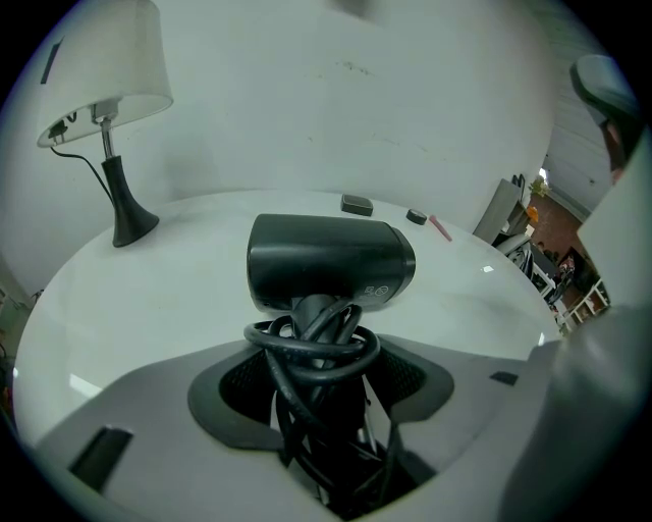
Q: Would point 422,336 be farther from the viewpoint than the hair dryer at 331,264? Return a boolean.
A: True
Q: Tell me how far into the scene point 240,274 sits, measured from the camera. (Unit: centimetres)
A: 15.0
Q: Need the farther of point 283,305 and point 386,314 from the camera.
A: point 386,314
Q: Point 333,237 further away than point 202,197? Return a boolean.
A: False
Q: Given 10 cm, is point 464,275 nearer the camera than that? Return a boolean.
A: False
Q: how far point 333,237 from the hair dryer at 331,264
(Unit: centimetres)
A: 2.1
Q: What's the as-the-crow-flies distance from point 464,275 to point 386,314 in centimetres?
A: 19.7
